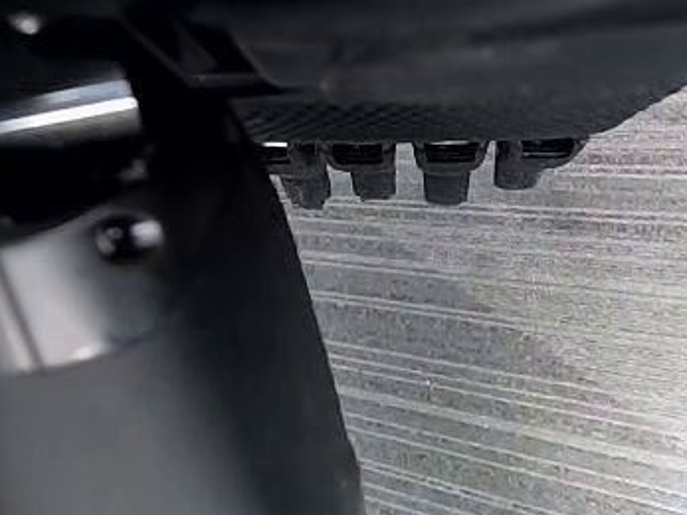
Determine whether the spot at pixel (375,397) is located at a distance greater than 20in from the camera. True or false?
true
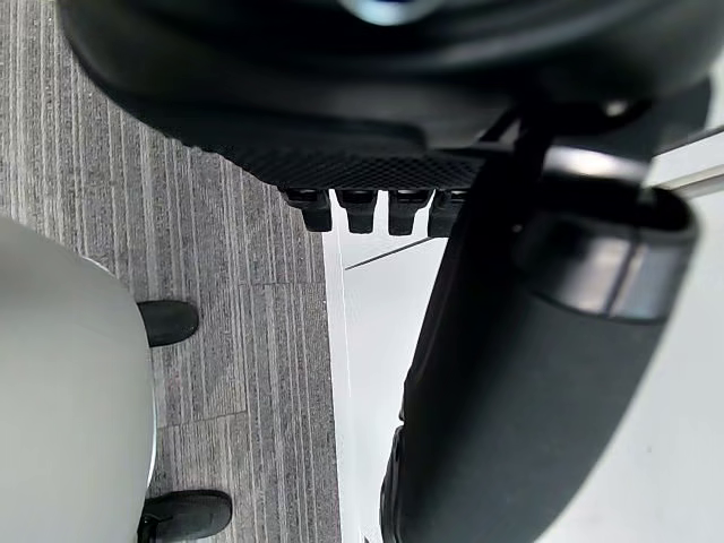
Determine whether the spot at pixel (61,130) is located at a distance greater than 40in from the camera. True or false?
false
